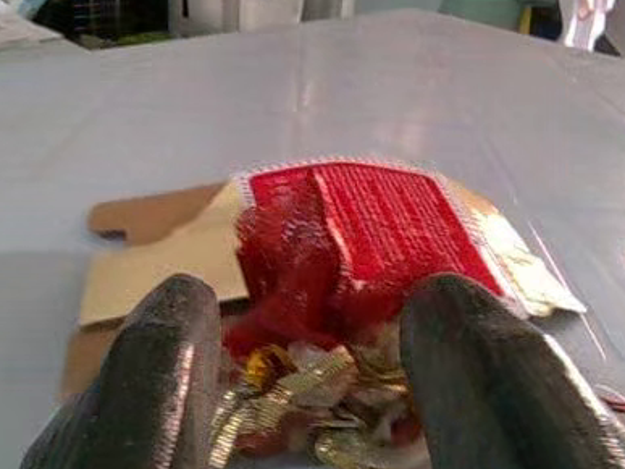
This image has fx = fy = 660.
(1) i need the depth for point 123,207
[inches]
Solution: 10.0 inches.
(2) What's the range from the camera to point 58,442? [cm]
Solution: 6.3 centimetres.
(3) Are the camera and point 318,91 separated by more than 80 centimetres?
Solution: No.
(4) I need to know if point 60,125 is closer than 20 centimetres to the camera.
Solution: No.
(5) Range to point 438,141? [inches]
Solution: 15.1 inches.
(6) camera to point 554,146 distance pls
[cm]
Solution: 39.9 centimetres.
